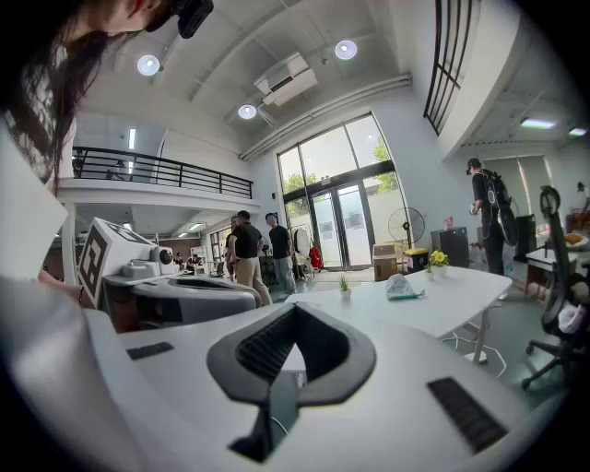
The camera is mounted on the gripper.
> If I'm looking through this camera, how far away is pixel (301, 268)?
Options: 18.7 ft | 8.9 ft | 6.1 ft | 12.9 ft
12.9 ft
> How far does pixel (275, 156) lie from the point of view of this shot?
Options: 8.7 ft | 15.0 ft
15.0 ft
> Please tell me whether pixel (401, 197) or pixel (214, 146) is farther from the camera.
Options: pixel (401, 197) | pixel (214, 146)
pixel (214, 146)
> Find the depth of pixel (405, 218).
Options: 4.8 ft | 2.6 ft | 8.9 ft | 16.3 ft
8.9 ft
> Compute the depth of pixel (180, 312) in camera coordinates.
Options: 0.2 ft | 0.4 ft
0.2 ft
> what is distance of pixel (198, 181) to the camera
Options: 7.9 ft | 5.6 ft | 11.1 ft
11.1 ft
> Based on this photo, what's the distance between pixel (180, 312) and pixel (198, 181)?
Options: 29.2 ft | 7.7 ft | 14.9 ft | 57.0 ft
14.9 ft
